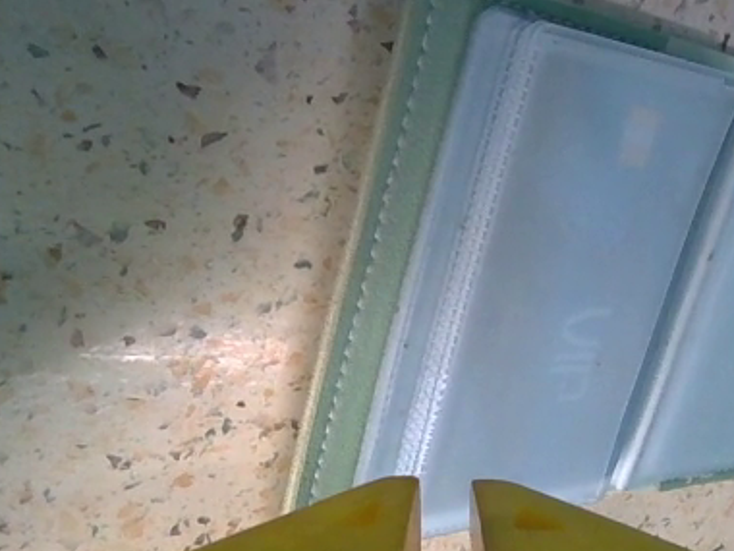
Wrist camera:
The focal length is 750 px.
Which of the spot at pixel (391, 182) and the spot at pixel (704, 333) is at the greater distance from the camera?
The spot at pixel (704, 333)
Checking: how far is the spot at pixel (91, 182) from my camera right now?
10.4 cm
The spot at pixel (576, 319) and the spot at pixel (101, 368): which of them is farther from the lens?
The spot at pixel (576, 319)
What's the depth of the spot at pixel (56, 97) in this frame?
9.8 cm
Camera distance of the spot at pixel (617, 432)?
16.2 cm
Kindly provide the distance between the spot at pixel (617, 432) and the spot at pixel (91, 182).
11.8 cm
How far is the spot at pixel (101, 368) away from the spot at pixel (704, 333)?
12.6 cm
